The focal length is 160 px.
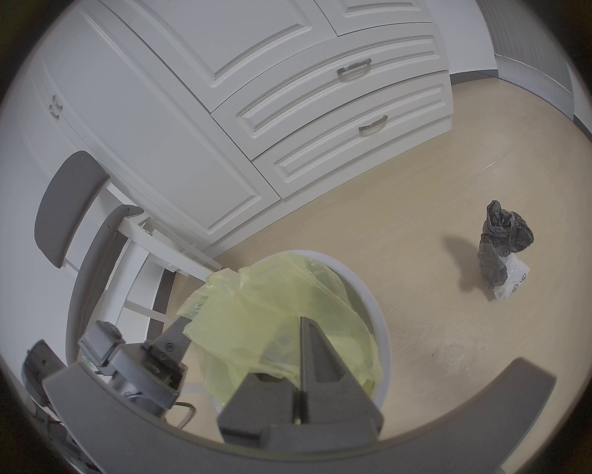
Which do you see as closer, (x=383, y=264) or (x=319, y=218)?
(x=383, y=264)

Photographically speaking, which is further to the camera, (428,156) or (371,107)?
(428,156)

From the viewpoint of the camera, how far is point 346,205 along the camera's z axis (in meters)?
0.518

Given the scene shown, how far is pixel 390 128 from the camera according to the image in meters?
0.424

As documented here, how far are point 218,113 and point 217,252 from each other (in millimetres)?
608

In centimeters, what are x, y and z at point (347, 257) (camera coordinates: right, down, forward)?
(13.7, 5.3, 41.7)

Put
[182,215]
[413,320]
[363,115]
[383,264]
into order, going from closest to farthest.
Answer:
[413,320], [383,264], [363,115], [182,215]

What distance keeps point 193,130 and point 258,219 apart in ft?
1.287

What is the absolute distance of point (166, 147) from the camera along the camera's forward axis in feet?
1.190

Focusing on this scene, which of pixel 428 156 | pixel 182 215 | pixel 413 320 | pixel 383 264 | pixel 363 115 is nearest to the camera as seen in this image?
pixel 413 320

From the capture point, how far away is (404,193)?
16.51 inches

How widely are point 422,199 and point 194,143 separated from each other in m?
0.679

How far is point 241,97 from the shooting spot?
0.319 metres

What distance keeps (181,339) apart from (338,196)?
1.875 ft

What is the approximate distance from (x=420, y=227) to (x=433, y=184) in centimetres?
17.3

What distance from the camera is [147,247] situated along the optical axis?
8.38 inches

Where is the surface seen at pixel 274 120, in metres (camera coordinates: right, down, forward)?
(-0.059, -0.322, 0.383)

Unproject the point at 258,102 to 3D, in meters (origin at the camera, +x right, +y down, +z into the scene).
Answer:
(-0.097, -0.352, 0.339)

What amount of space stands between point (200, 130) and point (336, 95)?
15.35 inches

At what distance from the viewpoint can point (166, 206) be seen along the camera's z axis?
506mm

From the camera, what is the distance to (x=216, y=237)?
2.181 feet

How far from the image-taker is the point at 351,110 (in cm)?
38.1

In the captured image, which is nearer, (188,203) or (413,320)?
(413,320)
